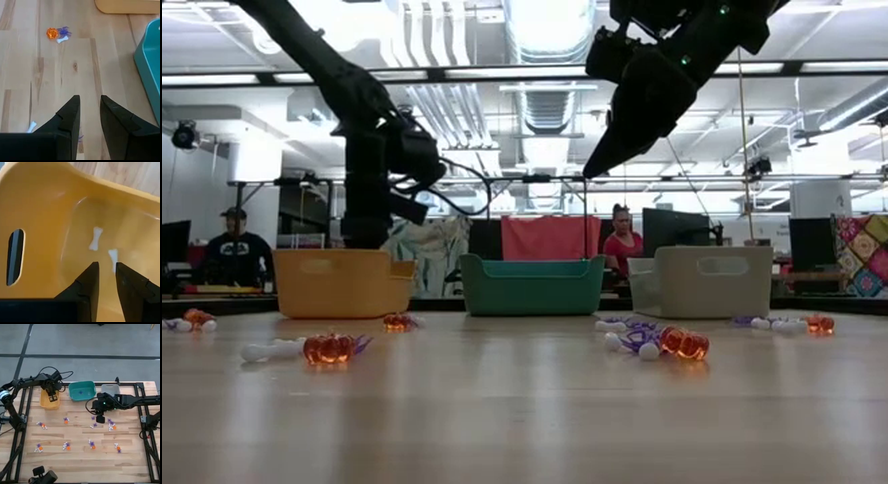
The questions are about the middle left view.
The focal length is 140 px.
**Follow the gripper's pointing line: does it get within 34 mm of the yellow bin at column 40, row 215? (Y/N)**
N

**how much further forward from the fingertips to the yellow bin at column 40, row 215**
The yellow bin at column 40, row 215: 12 mm.

